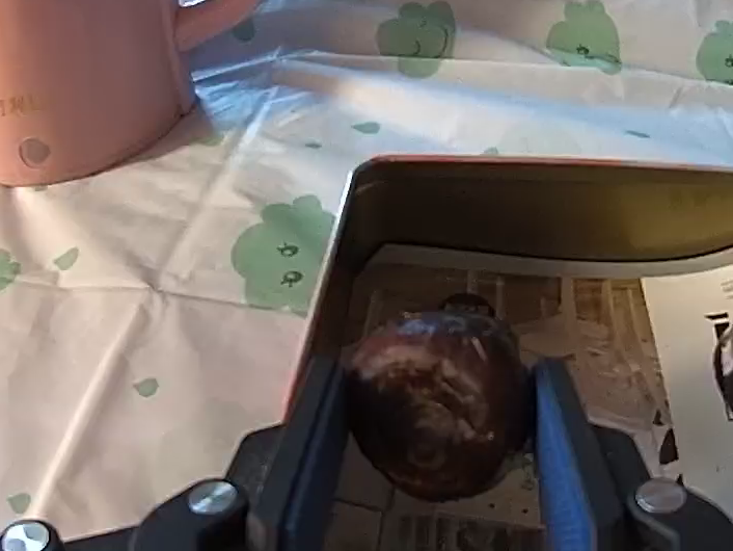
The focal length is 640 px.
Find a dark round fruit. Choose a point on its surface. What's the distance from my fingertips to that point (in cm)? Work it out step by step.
Where the fingertips would meet: at (435, 382), depth ≈ 13.1 cm
Dark round fruit: at (434, 385), depth ≈ 10.9 cm
Forward = object depth - fingertip depth = 10.9 - 13.1 = -2.2 cm
Right of the fingertips ≈ 0.0 cm
Down from the fingertips ≈ -0.5 cm
Straight-line distance = √(forward² + right² + down²) = √((-2.2)² + 0.0² + (-0.5)²) = 2.3 cm
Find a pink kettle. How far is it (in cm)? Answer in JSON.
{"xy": [65, 28], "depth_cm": 24.6}
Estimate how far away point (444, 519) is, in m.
0.15
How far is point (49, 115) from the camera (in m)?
0.26
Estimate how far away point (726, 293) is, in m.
0.20
